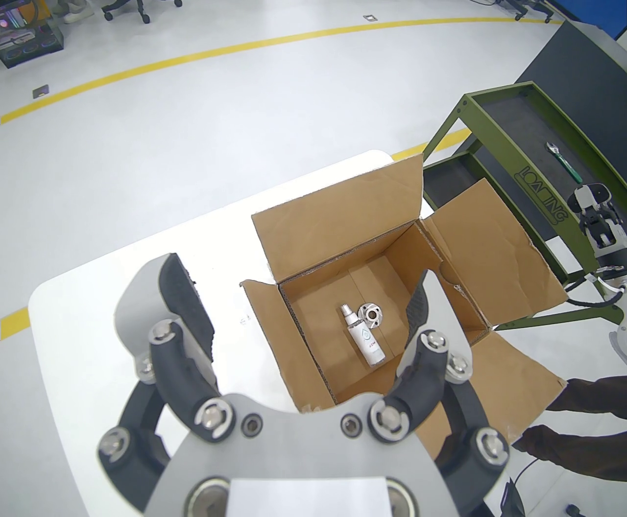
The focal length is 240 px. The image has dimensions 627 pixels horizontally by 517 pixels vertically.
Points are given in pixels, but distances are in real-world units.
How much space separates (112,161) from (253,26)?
1.395 m

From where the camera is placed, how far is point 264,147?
1.278 m

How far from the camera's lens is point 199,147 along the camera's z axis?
3.956 feet

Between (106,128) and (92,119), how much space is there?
10.2cm

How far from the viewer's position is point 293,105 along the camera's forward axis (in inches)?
55.34

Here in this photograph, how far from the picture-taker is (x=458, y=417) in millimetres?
75

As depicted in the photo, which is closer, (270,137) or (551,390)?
(551,390)

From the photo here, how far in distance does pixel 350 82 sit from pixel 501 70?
172.4 centimetres

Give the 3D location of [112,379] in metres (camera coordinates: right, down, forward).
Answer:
(-0.321, 0.197, 0.369)

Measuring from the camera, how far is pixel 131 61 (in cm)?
128.9

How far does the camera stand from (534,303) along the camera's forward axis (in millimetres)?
325

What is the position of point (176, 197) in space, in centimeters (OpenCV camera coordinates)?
(-61.9, -30.6, 110.7)

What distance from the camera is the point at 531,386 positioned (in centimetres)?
28.9

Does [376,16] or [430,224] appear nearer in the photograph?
[430,224]

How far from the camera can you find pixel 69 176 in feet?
3.416

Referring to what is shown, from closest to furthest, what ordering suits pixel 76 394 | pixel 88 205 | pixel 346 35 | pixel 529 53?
pixel 76 394 → pixel 88 205 → pixel 346 35 → pixel 529 53

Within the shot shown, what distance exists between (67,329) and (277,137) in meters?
1.269

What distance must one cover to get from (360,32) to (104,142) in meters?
2.019

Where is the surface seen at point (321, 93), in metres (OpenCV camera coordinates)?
(0.104, -1.084, 1.480)

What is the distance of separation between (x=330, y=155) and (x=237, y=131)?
0.541 m

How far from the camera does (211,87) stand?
1332 mm

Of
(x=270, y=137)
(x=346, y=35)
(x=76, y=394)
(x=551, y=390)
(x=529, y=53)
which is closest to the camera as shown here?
(x=551, y=390)

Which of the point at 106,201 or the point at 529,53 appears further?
the point at 529,53
